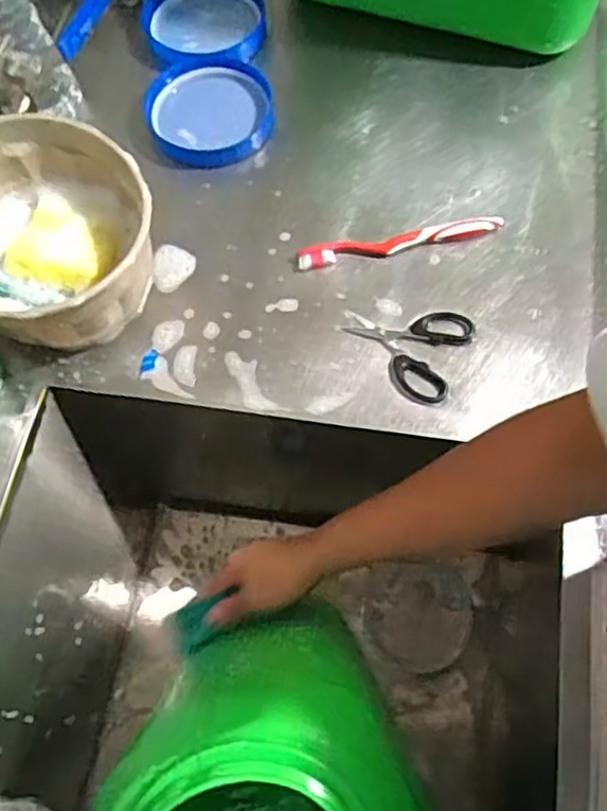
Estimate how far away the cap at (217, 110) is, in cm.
68.6
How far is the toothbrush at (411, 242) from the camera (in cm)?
63.1
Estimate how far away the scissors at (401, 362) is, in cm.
59.8
